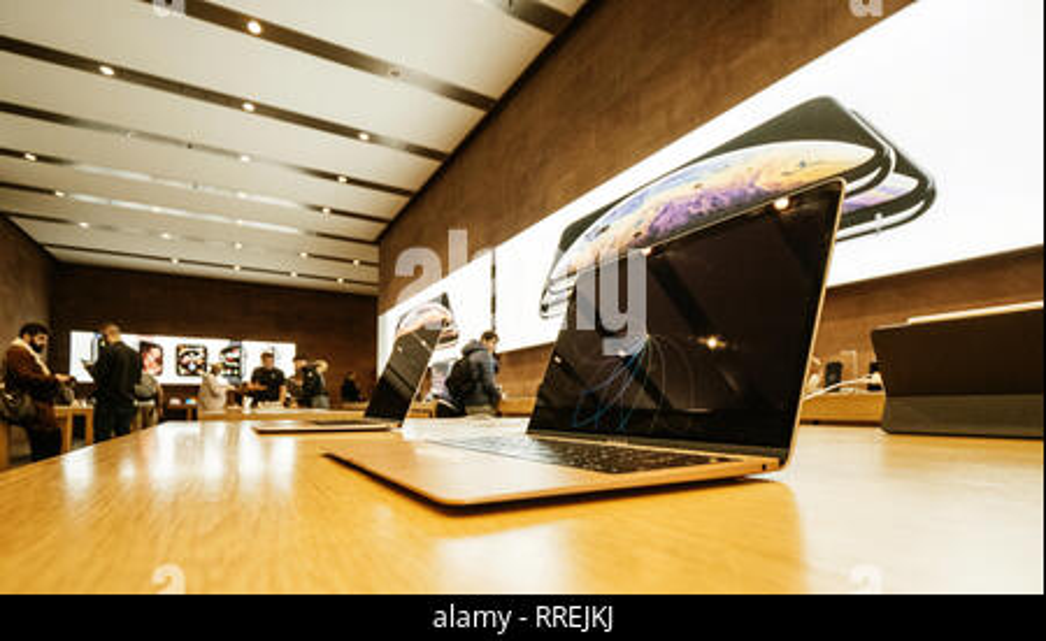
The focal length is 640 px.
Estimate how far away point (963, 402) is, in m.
0.53
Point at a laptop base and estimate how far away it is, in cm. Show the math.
Position in the image: (510, 472)
Opposite edges: (328, 454), (775, 467)
Size in the image = sqrt((775 - 328)**2 + (467 - 454)**2) = 447 px
True size ~ 27.6 cm
Distance from the camera = focal length * true size / size in the image = 640 * 27.6 / 447 = 39.5 cm
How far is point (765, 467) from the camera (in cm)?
41.5
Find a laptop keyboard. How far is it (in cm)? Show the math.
Position in the image: (582, 454)
Opposite edges: (435, 442), (735, 461)
Size in the image = sqrt((735 - 435)**2 + (461 - 442)**2) = 301 px
True size ~ 21.4 cm
Distance from the camera = focal length * true size / size in the image = 640 * 21.4 / 301 = 45.5 cm
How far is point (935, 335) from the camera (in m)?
0.54
